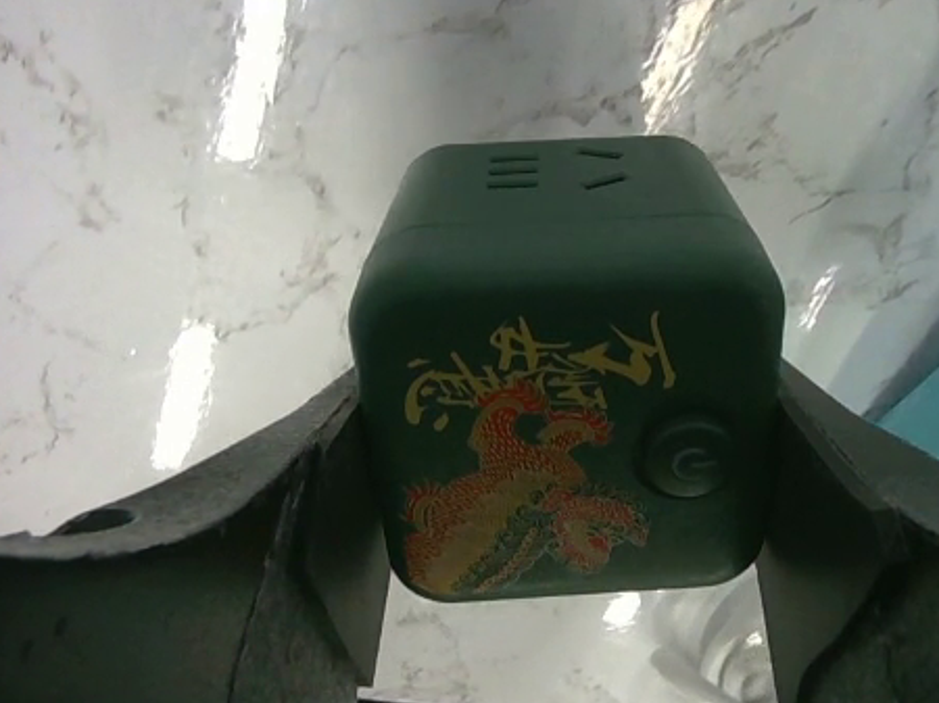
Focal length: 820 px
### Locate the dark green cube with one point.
566,364

